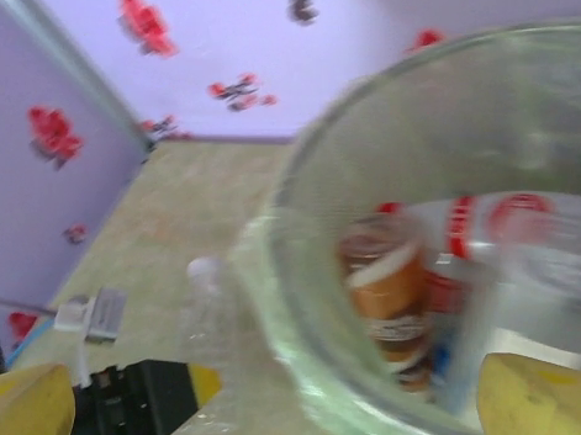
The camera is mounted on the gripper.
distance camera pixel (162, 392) Approximately 0.352 m.
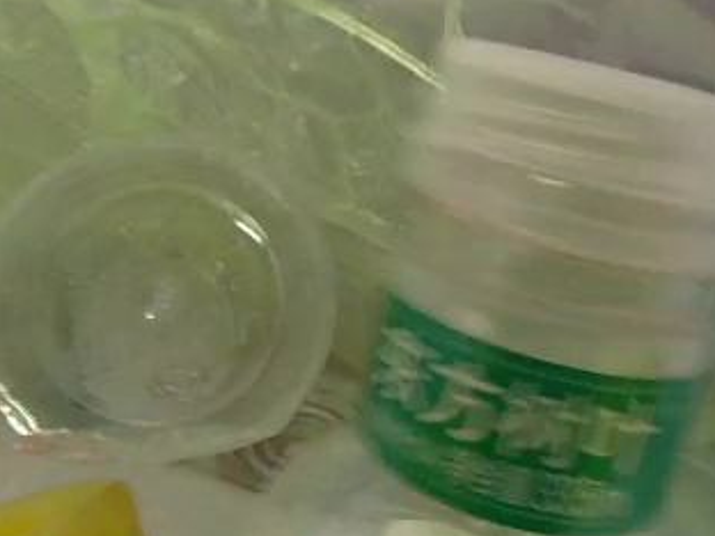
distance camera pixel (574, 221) Approximately 0.116 m.
